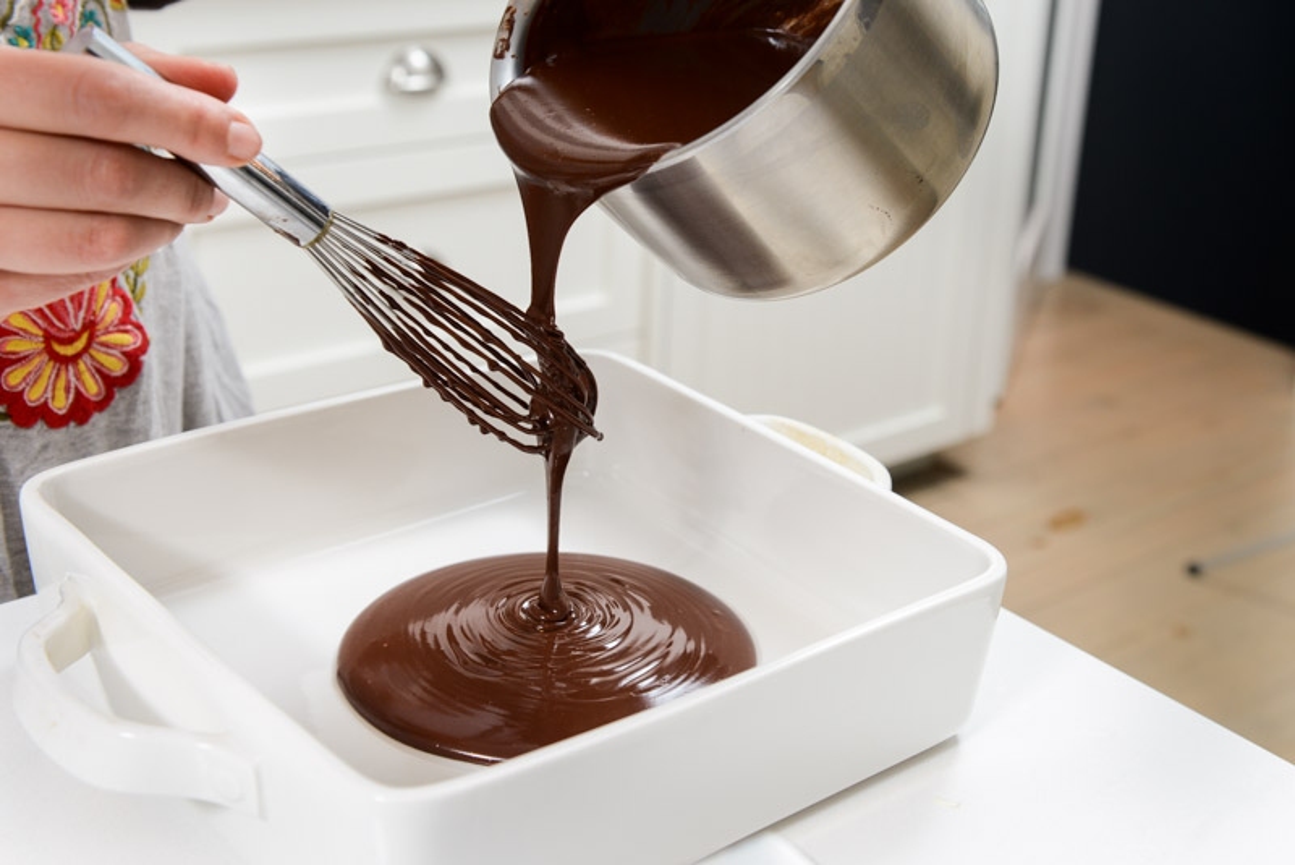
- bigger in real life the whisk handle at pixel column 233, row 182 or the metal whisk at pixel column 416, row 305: The metal whisk.
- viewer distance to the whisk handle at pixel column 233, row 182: 78.2 centimeters.
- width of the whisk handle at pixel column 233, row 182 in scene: 1.9 centimeters.
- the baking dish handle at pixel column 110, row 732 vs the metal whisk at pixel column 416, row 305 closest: The baking dish handle.
